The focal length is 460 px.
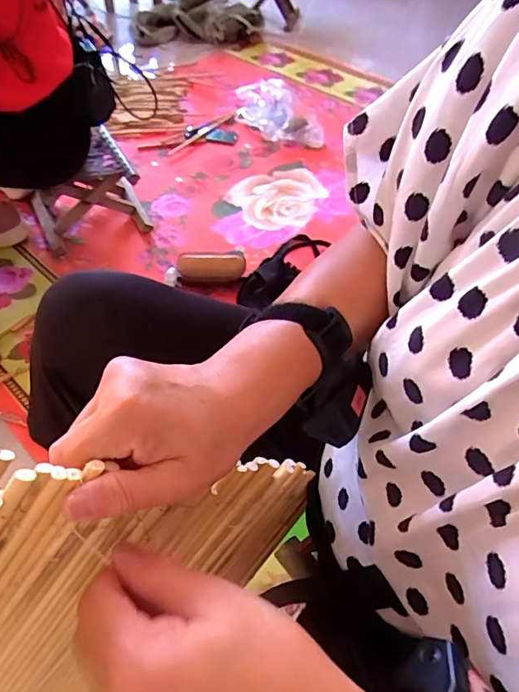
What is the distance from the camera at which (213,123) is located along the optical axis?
1.45 meters

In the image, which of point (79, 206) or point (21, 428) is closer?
point (21, 428)

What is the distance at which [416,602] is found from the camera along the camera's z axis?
305mm

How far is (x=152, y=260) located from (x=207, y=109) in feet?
2.33

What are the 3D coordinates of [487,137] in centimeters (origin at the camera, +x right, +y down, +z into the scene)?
(10.6, -9.8, 23.9)

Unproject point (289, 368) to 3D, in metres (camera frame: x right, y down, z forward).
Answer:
(0.016, 0.015, 0.286)

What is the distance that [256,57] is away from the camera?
6.022ft

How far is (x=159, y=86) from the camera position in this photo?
1533 mm

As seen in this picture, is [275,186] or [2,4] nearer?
[2,4]

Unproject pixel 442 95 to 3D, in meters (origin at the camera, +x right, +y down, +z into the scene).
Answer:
(0.098, -0.138, 0.276)

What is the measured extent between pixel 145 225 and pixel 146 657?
1066 millimetres

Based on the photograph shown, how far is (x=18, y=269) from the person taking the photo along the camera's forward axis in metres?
0.99

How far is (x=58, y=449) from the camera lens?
0.21m

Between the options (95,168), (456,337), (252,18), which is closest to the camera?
(456,337)

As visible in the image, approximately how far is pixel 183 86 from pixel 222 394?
65.08 inches

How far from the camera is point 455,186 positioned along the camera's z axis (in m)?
0.26

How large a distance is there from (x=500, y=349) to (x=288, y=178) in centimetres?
122.7

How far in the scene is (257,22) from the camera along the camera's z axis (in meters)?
1.96

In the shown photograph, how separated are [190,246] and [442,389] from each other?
3.037 feet

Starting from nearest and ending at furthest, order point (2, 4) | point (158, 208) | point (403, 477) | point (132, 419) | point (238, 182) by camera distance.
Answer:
point (132, 419) → point (403, 477) → point (2, 4) → point (158, 208) → point (238, 182)

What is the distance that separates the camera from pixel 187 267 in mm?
1009

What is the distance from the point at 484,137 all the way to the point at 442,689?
259mm

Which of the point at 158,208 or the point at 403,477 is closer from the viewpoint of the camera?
the point at 403,477
